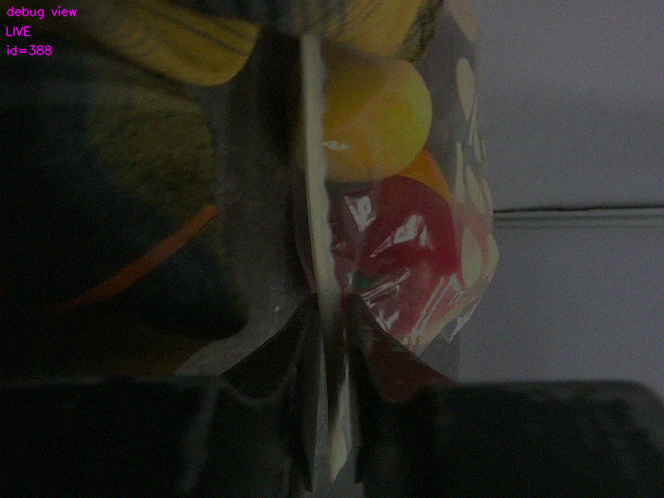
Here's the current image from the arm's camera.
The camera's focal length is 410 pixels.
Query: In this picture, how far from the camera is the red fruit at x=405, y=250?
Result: 0.17 metres or so.
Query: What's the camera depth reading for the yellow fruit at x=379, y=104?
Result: Roughly 0.15 metres.
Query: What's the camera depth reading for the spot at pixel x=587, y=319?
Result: It's about 0.77 metres away.
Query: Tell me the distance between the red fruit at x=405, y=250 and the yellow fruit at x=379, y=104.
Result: I'd say 0.06 metres.
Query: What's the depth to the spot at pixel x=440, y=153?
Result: Maybe 0.19 metres.
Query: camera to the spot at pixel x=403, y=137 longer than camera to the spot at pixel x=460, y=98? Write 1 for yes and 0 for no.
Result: 0
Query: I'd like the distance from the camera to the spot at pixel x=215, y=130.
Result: Somewhere near 0.15 metres.
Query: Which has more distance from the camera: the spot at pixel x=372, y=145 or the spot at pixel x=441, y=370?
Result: My answer is the spot at pixel x=441, y=370.
